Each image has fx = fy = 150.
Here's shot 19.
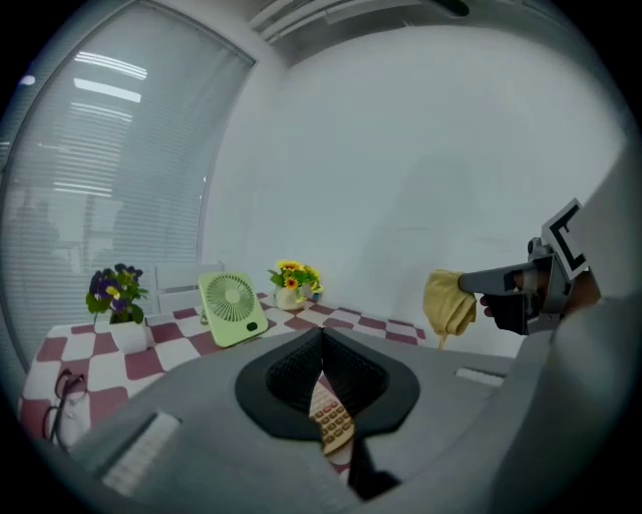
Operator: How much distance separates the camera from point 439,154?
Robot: About 0.383 m
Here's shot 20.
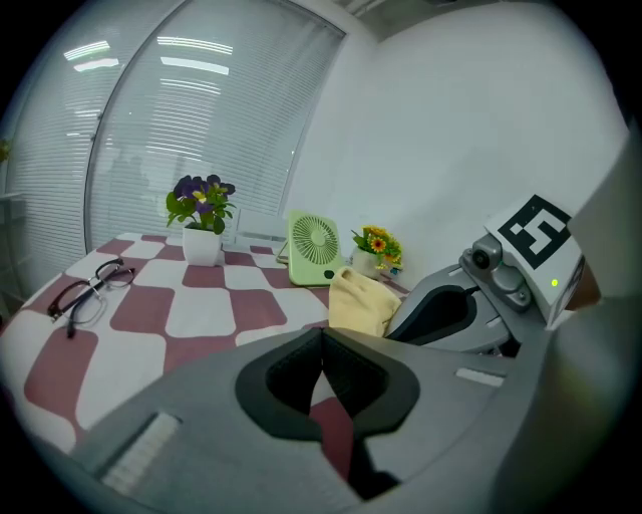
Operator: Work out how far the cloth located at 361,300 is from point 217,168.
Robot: About 0.797 m
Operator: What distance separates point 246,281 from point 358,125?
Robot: About 1.013 m
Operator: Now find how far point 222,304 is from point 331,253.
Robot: About 0.231 m
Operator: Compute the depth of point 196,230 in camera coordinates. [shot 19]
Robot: About 0.626 m
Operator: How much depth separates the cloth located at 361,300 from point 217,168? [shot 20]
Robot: About 0.416 m
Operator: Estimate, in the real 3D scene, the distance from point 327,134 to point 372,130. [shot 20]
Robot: About 0.249 m
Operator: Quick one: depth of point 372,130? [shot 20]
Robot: About 0.647 m
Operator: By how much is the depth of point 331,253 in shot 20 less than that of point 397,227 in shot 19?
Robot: 0.135 m
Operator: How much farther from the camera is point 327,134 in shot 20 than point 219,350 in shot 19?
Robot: 0.504 m
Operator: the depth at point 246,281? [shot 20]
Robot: About 0.235 m
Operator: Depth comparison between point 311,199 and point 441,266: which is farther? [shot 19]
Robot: Point 311,199
